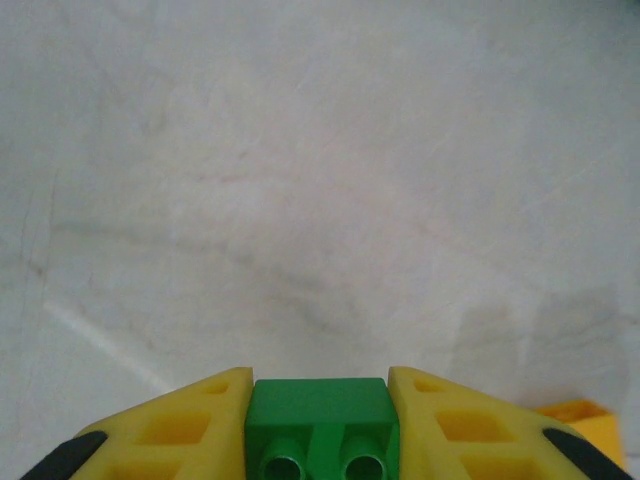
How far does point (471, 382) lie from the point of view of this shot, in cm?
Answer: Roughly 15.6 cm.
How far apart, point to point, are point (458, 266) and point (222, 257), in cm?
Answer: Roughly 9.3 cm.
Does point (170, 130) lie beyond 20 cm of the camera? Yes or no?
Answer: No.
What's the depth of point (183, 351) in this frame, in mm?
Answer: Roughly 150 mm.
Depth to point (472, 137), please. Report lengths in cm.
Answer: Roughly 15.8 cm.
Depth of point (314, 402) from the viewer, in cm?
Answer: Roughly 8.3 cm.
